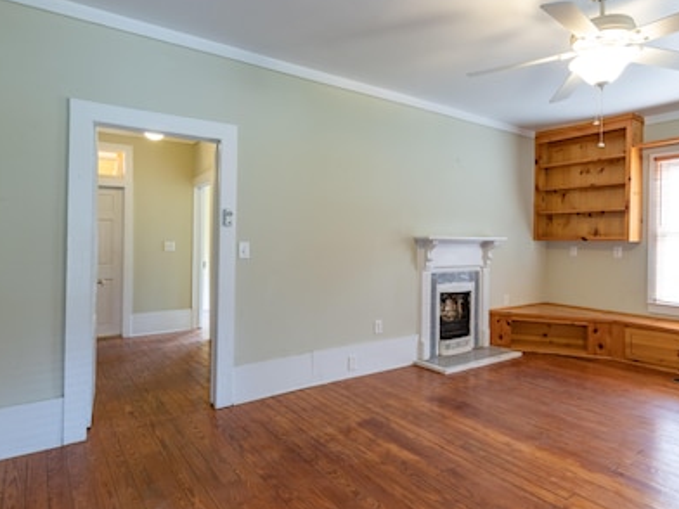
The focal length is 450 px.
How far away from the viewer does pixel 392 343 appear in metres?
4.37

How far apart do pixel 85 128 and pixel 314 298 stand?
2.03m

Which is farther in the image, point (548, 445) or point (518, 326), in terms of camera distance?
point (518, 326)

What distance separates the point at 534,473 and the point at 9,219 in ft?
10.8

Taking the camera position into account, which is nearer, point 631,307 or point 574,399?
point 574,399

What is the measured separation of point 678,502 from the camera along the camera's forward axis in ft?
6.88

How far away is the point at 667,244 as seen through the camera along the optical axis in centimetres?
445

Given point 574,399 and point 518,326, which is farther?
point 518,326

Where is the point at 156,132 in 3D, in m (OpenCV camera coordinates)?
(-1.22, -0.84, 3.17)

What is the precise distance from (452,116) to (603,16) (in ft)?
8.68

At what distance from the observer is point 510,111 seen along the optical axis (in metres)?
4.69

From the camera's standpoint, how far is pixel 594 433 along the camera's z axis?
2.87 meters

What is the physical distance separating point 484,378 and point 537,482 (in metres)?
1.75

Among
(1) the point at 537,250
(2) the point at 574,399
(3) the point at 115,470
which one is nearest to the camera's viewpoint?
(3) the point at 115,470

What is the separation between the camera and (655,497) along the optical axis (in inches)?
84.6

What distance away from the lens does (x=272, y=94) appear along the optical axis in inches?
141

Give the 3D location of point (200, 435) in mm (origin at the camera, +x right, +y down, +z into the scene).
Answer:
(-875, 1158, 3069)

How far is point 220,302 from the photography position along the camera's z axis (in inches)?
136

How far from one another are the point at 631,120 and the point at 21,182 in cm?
538

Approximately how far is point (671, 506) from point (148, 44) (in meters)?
4.04

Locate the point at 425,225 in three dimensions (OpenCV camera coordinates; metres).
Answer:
(0.91, -0.31, 4.56)

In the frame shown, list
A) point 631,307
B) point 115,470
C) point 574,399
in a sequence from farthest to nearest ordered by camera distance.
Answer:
point 631,307, point 574,399, point 115,470

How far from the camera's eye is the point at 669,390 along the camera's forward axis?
363 cm
